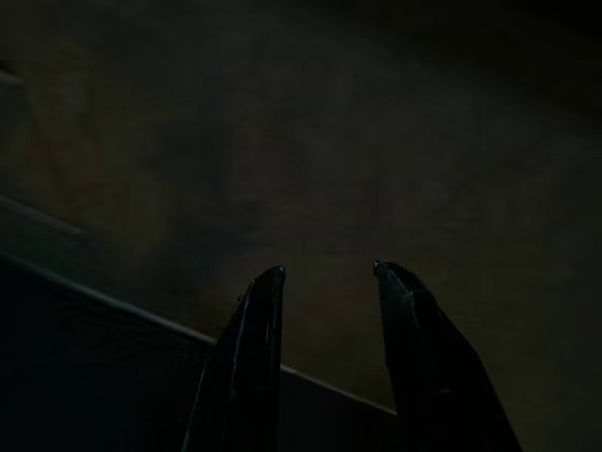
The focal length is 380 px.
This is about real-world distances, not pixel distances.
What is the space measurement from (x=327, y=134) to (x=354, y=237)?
0.367 feet

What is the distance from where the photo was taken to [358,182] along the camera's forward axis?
303 millimetres

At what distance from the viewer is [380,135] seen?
26.6 cm

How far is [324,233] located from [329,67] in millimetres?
161

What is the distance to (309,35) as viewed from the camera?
231 mm

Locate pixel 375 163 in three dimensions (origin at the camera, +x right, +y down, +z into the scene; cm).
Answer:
(5.6, -4.0, 28.5)

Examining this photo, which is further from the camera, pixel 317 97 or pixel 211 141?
pixel 211 141

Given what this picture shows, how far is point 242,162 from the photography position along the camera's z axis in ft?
1.076

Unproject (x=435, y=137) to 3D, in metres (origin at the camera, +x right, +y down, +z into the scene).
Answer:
(0.089, -0.054, 0.254)

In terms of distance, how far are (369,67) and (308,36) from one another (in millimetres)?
41

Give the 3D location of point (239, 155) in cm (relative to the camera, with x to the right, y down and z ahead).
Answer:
(-5.3, -5.2, 32.3)

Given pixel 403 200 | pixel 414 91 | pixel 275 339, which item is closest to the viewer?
pixel 275 339

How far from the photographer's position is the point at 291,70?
0.252 metres

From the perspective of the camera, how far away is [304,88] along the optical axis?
259mm

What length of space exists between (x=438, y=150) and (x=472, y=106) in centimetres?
3.7

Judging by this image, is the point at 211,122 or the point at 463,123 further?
the point at 211,122

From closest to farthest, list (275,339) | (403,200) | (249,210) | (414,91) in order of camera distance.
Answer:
(275,339) < (414,91) < (403,200) < (249,210)

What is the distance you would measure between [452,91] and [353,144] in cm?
7.7

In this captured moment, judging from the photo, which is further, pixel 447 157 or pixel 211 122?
pixel 211 122

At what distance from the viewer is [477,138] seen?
0.246 metres

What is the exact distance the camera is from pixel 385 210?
12.43 inches

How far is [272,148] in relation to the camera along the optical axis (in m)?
0.305
